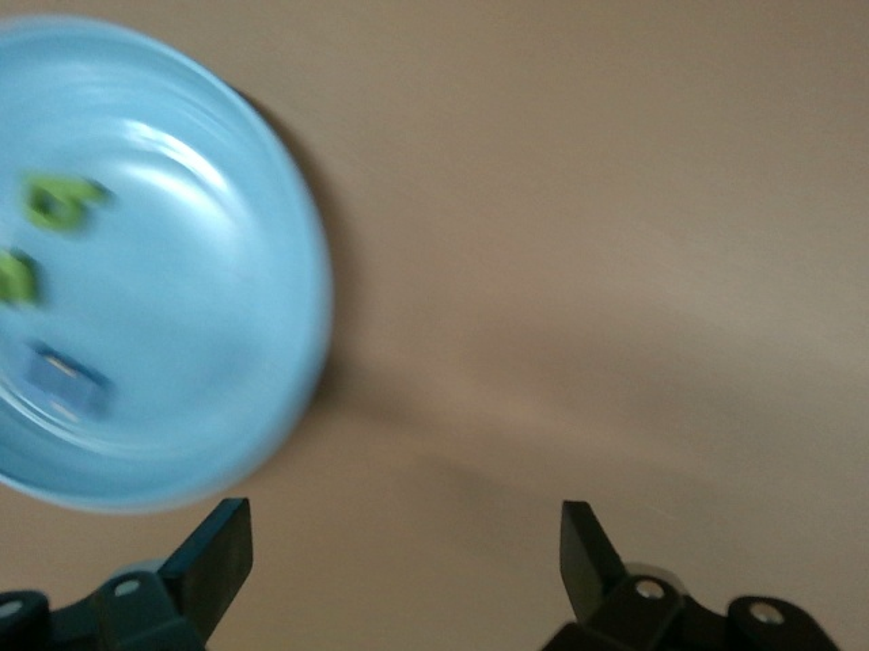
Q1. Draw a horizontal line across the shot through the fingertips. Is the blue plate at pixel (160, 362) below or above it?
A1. above

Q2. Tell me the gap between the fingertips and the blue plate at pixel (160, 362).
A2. 5.7 in

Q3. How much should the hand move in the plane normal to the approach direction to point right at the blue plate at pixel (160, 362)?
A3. left: 4.6 in and up: 1.6 in

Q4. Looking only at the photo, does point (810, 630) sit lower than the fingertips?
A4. yes

